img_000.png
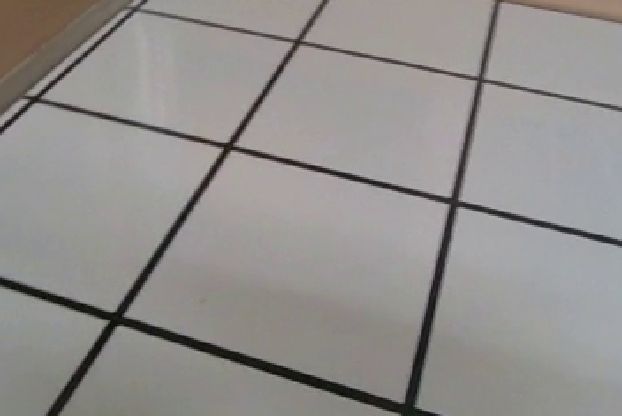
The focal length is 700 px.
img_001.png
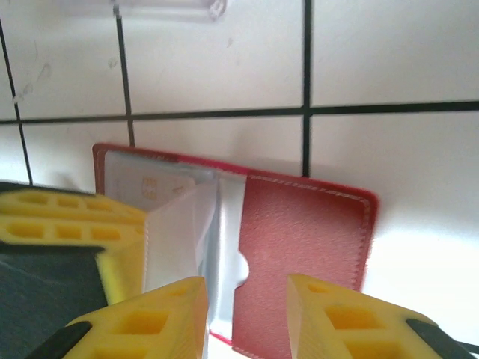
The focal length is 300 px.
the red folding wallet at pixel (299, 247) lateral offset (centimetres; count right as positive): +2.6
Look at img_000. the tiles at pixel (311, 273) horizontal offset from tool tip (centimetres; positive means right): +0.6
